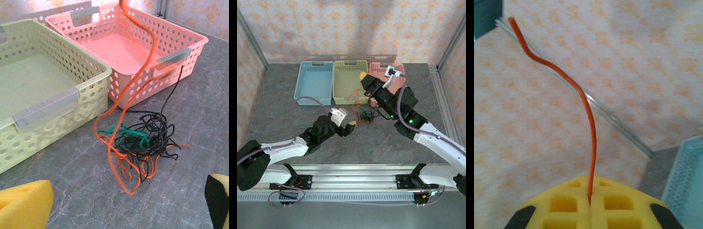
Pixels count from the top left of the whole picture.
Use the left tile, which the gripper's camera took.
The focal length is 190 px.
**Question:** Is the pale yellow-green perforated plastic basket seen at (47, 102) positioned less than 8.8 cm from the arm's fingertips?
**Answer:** No

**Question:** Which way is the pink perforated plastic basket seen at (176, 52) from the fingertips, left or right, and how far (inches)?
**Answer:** Right: 3.1 in

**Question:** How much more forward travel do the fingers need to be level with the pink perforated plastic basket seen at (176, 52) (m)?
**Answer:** 0.256 m

